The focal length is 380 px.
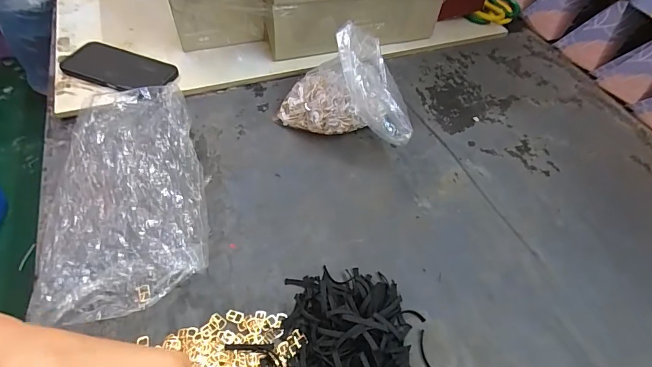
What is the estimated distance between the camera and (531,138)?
595 mm

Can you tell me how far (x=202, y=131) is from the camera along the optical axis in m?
0.564

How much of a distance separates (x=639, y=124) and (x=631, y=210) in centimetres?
18.1

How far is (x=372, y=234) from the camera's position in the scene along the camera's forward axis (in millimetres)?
477

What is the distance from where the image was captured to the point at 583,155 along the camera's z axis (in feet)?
1.904

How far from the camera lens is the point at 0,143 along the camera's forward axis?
54.45 inches

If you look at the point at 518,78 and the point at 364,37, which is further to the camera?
the point at 518,78

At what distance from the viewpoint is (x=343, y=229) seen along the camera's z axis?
1.571 feet

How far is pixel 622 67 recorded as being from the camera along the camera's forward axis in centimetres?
63.1

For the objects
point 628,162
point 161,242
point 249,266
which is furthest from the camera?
point 628,162

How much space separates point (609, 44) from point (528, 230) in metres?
0.407

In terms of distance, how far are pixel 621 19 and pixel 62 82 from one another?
2.930ft

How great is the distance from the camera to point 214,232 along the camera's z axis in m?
0.468

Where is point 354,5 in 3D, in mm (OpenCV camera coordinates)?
(45, -281, 605)

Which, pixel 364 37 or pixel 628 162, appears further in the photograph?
pixel 628 162

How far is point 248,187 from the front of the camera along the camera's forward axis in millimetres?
511

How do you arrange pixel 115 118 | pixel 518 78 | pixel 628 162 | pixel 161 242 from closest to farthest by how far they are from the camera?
pixel 161 242 → pixel 115 118 → pixel 628 162 → pixel 518 78

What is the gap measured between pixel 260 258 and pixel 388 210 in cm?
17.4

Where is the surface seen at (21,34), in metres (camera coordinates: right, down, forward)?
(-1.116, -0.546, 1.402)

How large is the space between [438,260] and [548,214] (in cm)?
17.9

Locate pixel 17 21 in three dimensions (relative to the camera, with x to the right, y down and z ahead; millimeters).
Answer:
(-1086, -571, 1348)

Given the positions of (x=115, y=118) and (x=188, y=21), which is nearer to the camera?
(x=115, y=118)

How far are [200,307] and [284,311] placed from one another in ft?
0.298
